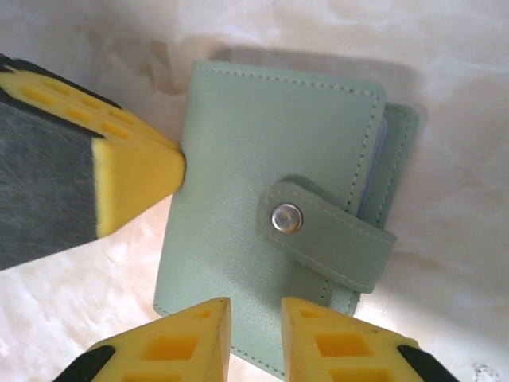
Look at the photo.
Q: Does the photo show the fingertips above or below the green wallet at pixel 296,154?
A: below
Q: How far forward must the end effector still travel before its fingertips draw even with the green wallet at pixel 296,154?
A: 29 millimeters
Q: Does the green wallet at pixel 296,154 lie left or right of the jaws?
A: right
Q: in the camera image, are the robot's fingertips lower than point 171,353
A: no
